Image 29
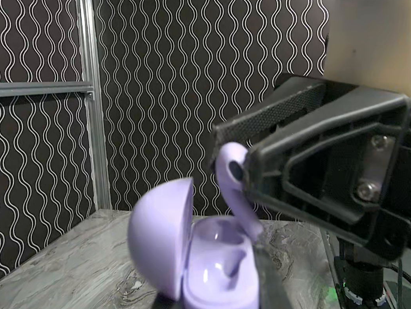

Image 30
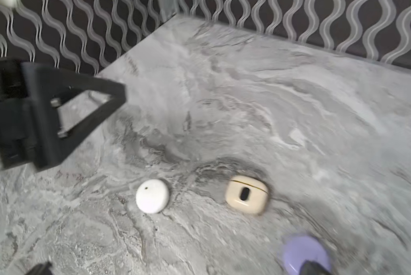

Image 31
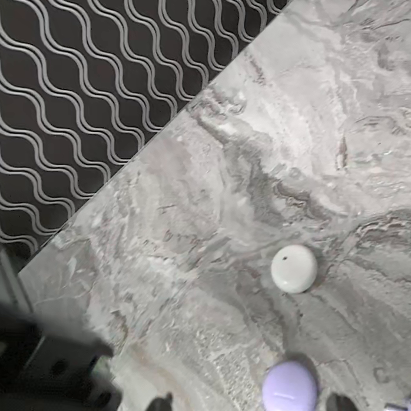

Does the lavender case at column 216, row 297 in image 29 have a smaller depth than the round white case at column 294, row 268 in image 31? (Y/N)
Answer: Y
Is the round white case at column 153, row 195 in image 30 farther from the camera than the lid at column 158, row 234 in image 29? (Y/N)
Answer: Y
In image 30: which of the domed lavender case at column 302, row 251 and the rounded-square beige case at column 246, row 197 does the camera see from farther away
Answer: rounded-square beige case
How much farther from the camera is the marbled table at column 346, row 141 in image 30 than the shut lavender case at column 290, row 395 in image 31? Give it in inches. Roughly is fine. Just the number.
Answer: 2
